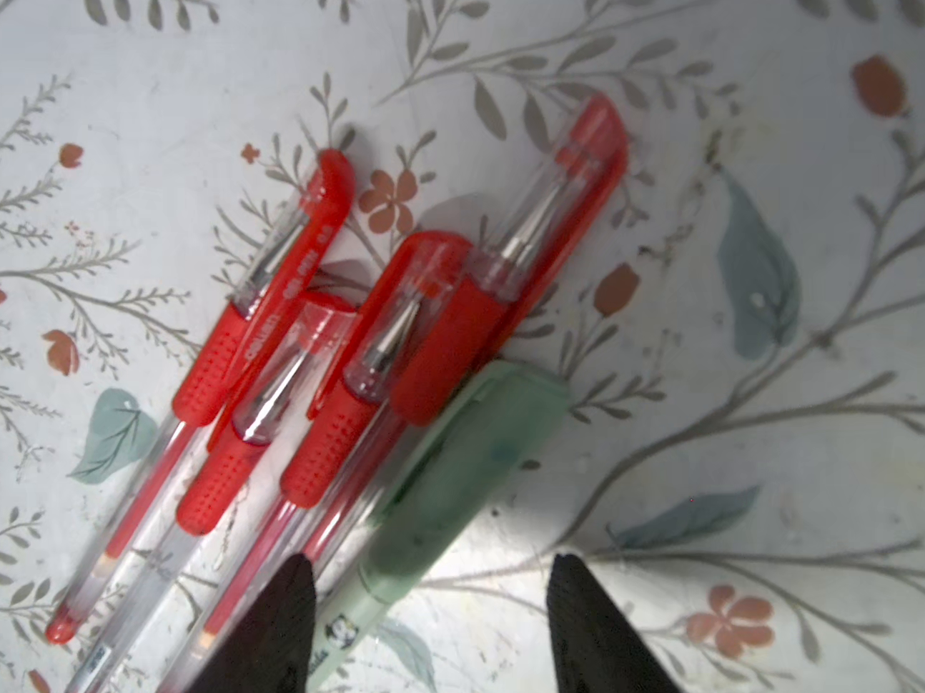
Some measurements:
[request] Do you know how wide the pale green pen is (cm)?
[reply] 1.7 cm
